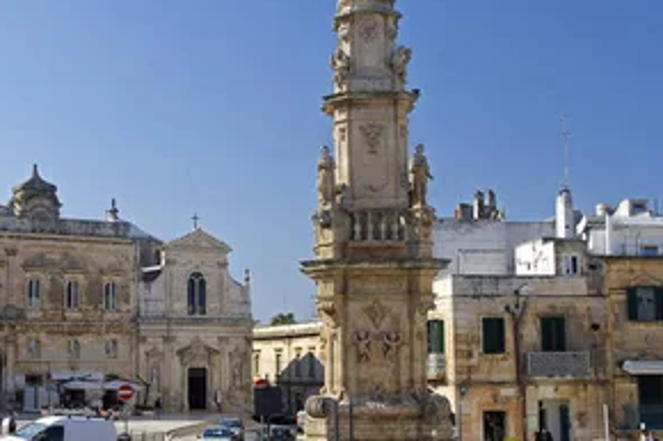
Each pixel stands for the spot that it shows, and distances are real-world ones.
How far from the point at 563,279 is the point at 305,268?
22077 mm

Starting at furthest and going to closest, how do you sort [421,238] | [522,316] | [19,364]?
[19,364] > [522,316] > [421,238]

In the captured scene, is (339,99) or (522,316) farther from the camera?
(522,316)

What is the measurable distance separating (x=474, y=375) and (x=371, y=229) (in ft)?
67.0

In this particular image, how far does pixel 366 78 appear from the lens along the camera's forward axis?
22.8 meters

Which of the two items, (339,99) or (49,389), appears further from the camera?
(49,389)

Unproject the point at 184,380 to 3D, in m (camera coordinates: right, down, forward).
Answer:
(-8.47, 9.20, 66.65)

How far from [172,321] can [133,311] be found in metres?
2.32

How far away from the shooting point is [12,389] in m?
61.1

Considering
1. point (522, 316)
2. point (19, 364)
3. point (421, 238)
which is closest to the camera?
point (421, 238)

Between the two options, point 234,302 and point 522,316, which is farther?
point 234,302

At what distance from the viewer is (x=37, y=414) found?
5631 cm

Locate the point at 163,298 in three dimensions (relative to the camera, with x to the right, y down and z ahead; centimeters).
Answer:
(-973, 451, 6708)

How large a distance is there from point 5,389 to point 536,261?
30071mm

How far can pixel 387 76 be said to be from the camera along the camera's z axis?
22.8m

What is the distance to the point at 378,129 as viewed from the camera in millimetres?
22733

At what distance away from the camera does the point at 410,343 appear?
22.2m

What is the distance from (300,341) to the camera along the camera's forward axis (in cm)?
6746

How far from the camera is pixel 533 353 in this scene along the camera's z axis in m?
41.9

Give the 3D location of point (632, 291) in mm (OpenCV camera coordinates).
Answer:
(10617, 2510, 42763)

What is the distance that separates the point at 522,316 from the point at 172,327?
29161 mm

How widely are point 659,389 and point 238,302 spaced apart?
31722mm

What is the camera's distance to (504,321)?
4208 centimetres
